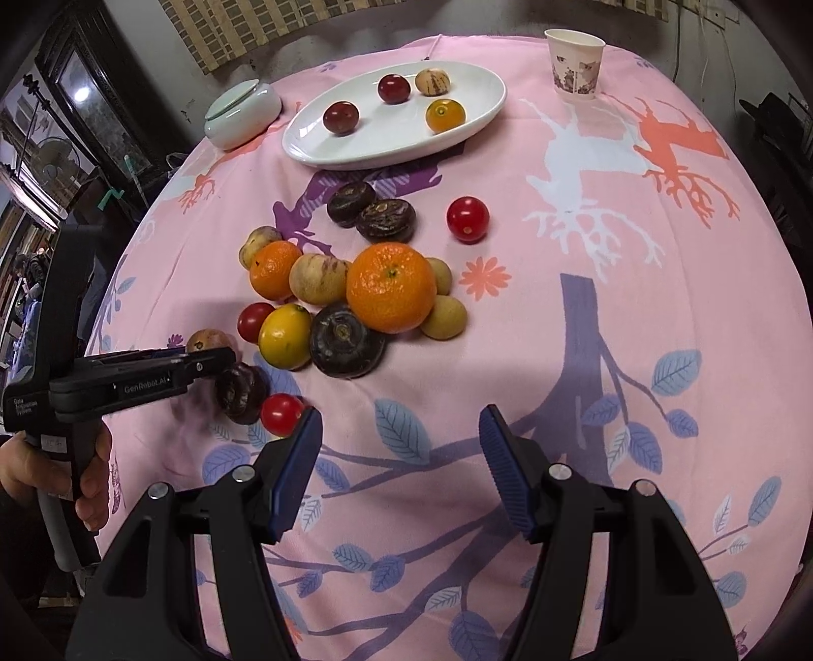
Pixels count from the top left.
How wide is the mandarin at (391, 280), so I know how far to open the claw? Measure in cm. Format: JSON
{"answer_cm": 4.5}
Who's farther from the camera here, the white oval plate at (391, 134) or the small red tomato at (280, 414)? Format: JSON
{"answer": "white oval plate"}
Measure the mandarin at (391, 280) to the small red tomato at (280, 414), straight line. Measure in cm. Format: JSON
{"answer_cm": 10.2}
